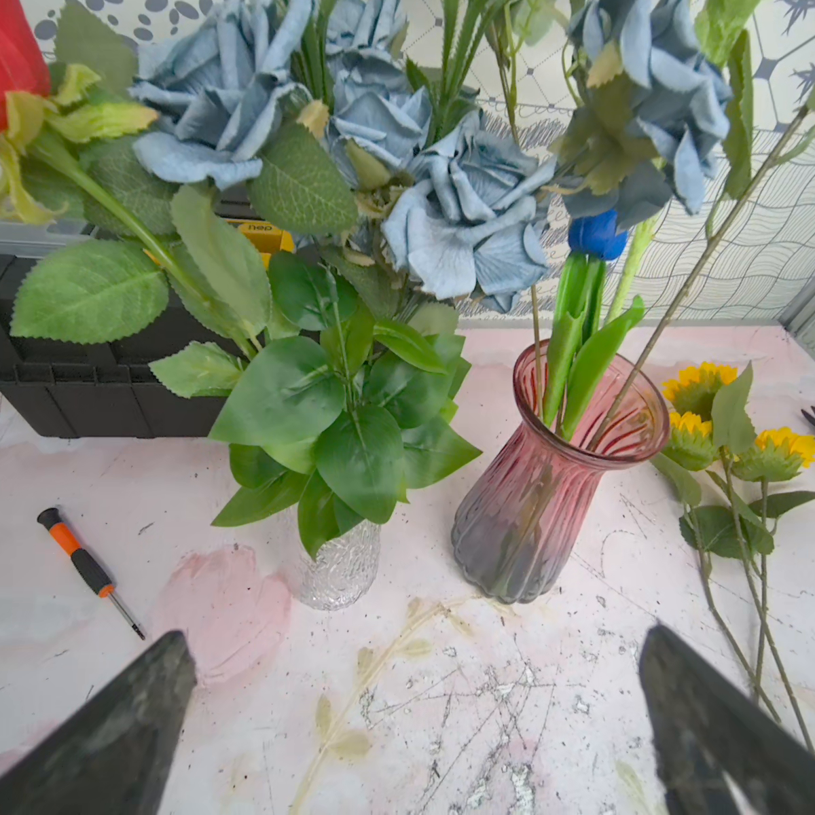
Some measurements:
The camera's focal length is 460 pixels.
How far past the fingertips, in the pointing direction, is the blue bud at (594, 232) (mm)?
Around 205 millimeters forward.

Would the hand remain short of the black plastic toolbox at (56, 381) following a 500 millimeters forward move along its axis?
No.

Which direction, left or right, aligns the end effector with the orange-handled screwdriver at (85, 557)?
It's left for the orange-handled screwdriver at (85, 557).

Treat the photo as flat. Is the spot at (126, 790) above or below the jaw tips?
In the photo, the spot at (126, 790) is below the jaw tips.

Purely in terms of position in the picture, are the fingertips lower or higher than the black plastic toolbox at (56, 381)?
In the picture, the fingertips appear lower than the black plastic toolbox at (56, 381).

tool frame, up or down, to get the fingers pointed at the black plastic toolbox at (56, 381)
Go down.

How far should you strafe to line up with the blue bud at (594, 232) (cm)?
About 10.0 centimeters right, I think.

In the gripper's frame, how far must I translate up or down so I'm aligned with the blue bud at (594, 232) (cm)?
It's 4.9 centimeters up.

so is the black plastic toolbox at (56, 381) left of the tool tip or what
Yes.

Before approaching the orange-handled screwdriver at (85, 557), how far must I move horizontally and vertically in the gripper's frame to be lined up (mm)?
Shift 275 millimeters left and 195 millimeters down.

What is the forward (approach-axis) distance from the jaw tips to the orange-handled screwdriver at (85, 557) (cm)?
Approximately 22.0 centimeters.

